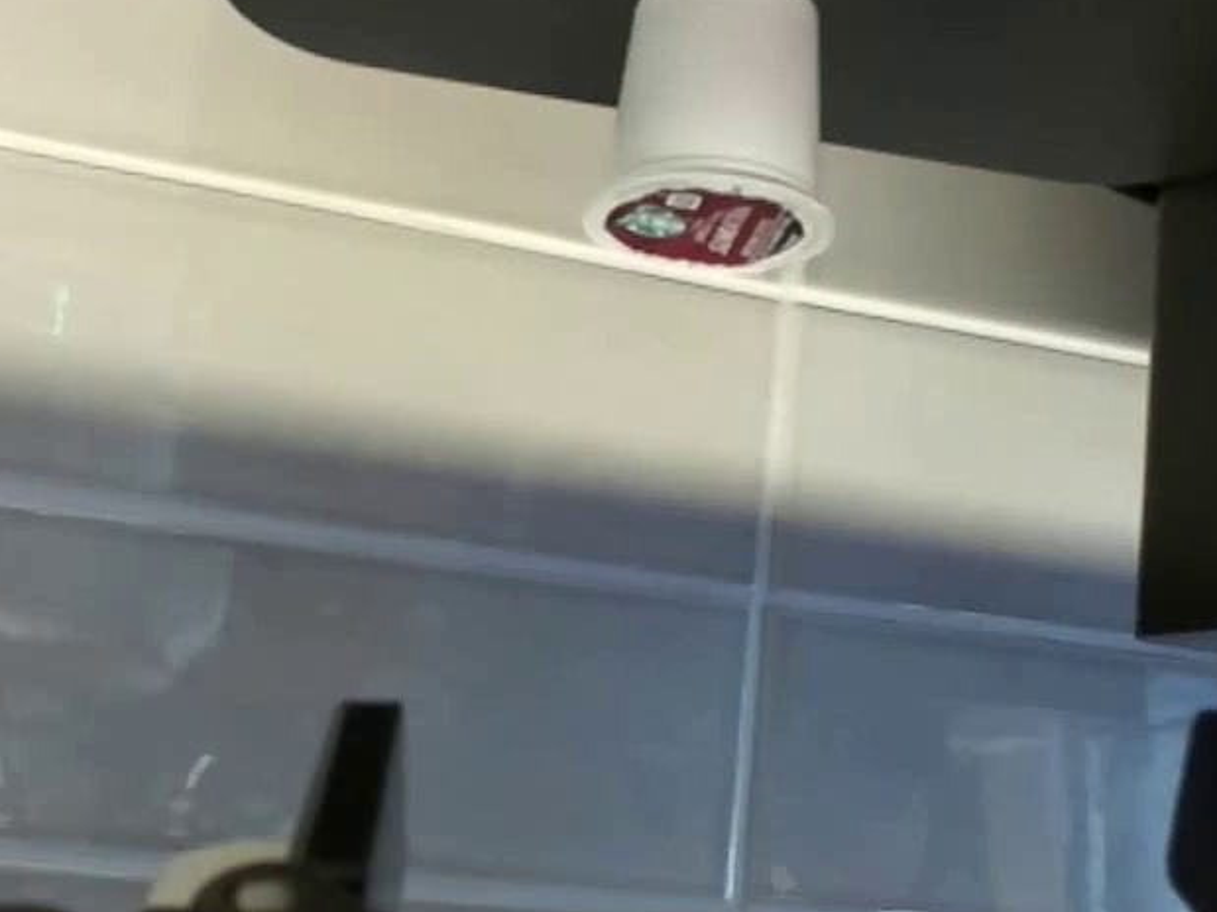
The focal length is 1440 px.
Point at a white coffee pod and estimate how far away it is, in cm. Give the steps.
Pixel: (718, 111)
Edges: (620, 96), (820, 141)
Span in the image = √((820 - 620)² + (141 - 96)²) = 205 px
Physical span ≈ 4.0 cm
Distance from the camera = focal length · physical span / span in the image = 1440 · 4.0 / 205 = 28.1 cm
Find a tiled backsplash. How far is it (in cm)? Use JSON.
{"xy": [32, 679], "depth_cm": 42.2}
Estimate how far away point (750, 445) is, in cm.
48.7
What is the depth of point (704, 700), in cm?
47.5
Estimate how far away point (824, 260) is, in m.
0.498
